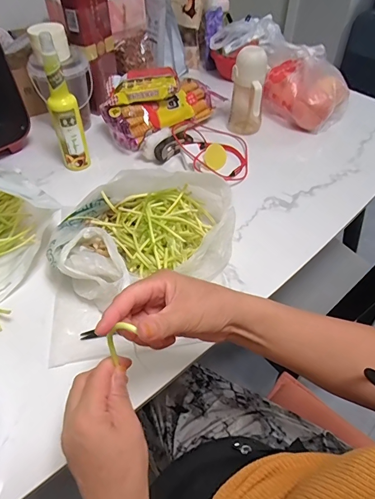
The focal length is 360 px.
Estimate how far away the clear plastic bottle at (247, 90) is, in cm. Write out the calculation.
Opposite edges: (253, 45), (241, 135)
Real size ≈ 19.5 cm
Size in the image = √((253 − 241)² + (135 − 45)²) = 91 px
Depth = focal length × real size ÷ size in the image = 360 × 19.5 ÷ 91 = 77.1 cm
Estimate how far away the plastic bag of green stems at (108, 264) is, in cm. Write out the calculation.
Opposite edges: (48, 260), (233, 208)
Real size ≈ 28.8 cm
Size in the image = √((233 − 48)² + (260 − 208)²) = 192 px
Depth = focal length × real size ÷ size in the image = 360 × 28.8 ÷ 192 = 54.0 cm
